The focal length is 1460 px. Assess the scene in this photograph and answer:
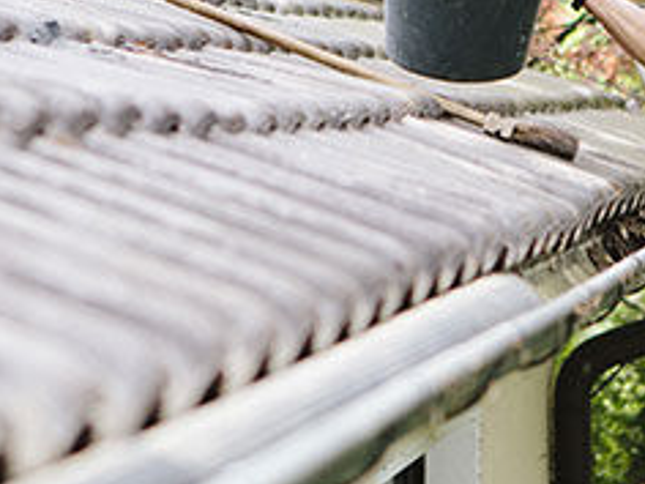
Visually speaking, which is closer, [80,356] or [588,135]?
[80,356]

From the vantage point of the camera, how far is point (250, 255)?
1.46 metres

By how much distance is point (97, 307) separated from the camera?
3.82ft

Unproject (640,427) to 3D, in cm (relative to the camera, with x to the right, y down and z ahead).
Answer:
(182, 107, 829)

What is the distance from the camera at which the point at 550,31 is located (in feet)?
21.4

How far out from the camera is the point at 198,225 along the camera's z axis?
1.53 m

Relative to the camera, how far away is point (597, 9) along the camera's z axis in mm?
3056

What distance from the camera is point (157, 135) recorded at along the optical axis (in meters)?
1.94

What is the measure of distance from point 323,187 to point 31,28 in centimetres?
76

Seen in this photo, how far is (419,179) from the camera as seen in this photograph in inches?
85.7

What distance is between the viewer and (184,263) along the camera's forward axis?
1365 mm

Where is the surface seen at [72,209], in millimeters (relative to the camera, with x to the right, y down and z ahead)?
(-235, -33, 1437)

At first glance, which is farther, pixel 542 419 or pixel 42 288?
pixel 542 419

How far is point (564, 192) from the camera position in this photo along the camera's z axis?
2501mm

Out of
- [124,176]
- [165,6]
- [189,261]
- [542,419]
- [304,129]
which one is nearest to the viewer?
[189,261]

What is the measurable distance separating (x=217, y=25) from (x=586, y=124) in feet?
4.26

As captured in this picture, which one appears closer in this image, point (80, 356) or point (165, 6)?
point (80, 356)

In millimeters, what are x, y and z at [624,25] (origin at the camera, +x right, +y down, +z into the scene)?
(636, -456, 3016)

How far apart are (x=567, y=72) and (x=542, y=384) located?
2.03m

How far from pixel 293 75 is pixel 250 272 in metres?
1.51

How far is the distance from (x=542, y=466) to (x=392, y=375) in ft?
11.4

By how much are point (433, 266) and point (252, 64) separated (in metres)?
1.29

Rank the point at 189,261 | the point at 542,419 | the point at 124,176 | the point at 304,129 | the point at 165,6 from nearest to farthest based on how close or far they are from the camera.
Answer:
the point at 189,261 → the point at 124,176 → the point at 304,129 → the point at 165,6 → the point at 542,419
